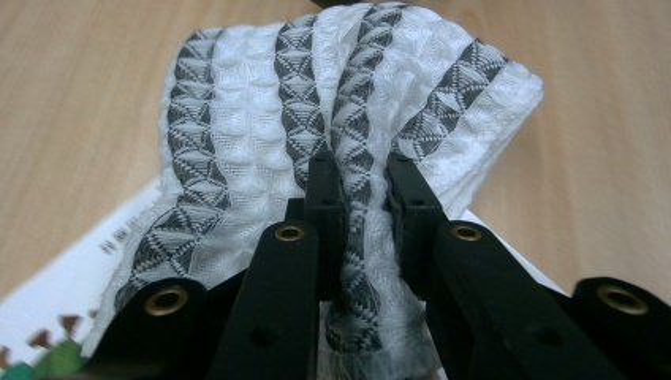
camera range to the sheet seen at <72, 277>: 120mm
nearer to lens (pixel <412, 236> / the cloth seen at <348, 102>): pixel <412, 236>
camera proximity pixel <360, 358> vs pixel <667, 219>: pixel <360, 358>
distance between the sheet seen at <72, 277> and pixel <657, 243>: 212mm
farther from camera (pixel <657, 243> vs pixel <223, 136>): pixel <657, 243>
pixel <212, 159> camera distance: 101mm
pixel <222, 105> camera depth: 107mm
